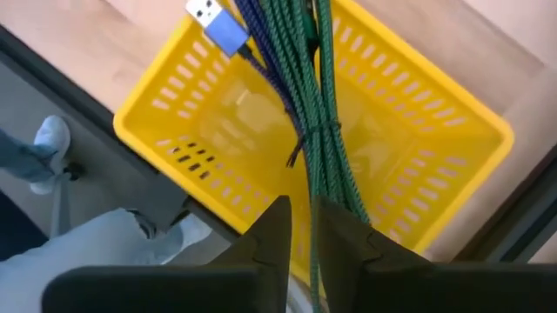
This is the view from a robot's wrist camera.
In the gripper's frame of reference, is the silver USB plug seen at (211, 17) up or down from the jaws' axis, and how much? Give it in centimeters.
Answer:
Up: 7.1 centimeters.
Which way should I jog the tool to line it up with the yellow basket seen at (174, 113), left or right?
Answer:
Left.
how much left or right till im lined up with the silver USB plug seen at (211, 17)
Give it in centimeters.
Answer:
Left: 4.1 centimeters.
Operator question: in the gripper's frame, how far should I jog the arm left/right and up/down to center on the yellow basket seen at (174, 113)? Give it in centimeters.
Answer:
Left: 6.9 centimeters, up: 2.3 centimeters.
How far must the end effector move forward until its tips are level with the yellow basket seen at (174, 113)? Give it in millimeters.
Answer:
Approximately 64 millimeters.
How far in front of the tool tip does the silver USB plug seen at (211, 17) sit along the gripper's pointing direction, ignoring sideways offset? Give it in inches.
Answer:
Approximately 1.9 inches.
